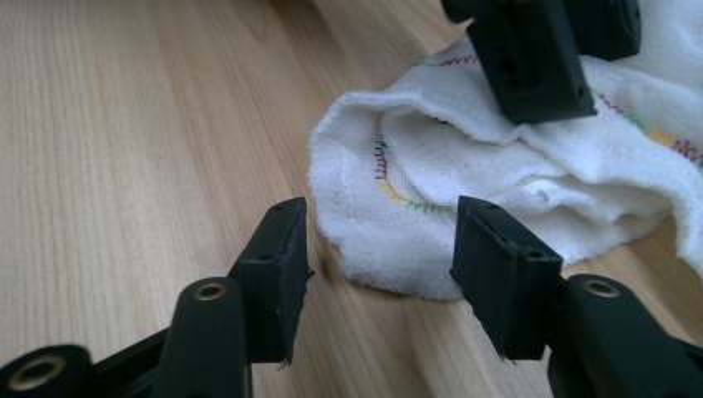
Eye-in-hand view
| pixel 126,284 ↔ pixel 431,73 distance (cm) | 11.0 |
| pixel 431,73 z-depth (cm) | 11.0 |
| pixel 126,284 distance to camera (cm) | 10.4 |
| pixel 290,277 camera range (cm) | 7.3 |
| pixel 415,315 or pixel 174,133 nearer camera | pixel 415,315 |
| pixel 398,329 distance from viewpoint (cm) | 10.4 |
